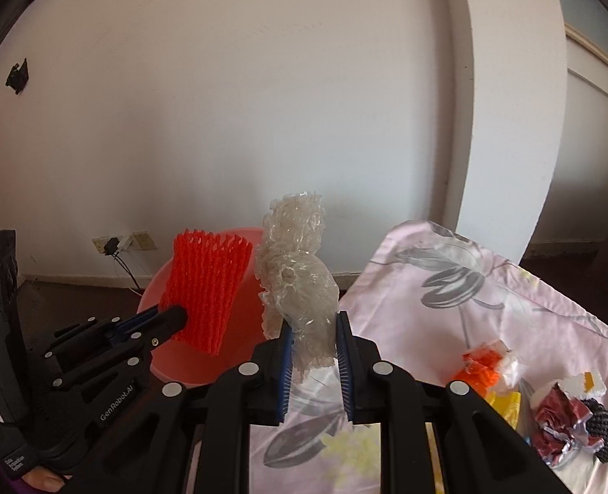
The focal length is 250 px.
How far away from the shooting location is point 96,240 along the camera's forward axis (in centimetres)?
89.3

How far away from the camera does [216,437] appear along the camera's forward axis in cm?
4.7

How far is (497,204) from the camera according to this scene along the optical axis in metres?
0.465

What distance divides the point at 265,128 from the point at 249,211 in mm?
251

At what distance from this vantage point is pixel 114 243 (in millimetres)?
827

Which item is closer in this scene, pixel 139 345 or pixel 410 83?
pixel 139 345

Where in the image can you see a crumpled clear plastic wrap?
[297,280]

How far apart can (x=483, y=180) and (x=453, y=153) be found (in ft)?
0.331

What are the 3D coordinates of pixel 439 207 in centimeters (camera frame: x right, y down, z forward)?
(37.1, -11.2, 62.5)

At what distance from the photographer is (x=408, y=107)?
1.540 ft

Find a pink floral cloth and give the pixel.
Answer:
[458,280]

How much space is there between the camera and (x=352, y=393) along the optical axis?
69mm

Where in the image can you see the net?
[206,292]

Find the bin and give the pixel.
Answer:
(247, 313)

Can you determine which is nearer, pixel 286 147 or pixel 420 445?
pixel 420 445

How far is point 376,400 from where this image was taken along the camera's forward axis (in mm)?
66

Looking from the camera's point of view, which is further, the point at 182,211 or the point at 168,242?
the point at 168,242

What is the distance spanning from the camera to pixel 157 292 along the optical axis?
294 millimetres

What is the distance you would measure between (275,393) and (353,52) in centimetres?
57.4

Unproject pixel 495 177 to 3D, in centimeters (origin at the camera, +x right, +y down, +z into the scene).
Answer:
(41.7, -15.7, 42.6)

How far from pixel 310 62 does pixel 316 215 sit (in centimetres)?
47.1
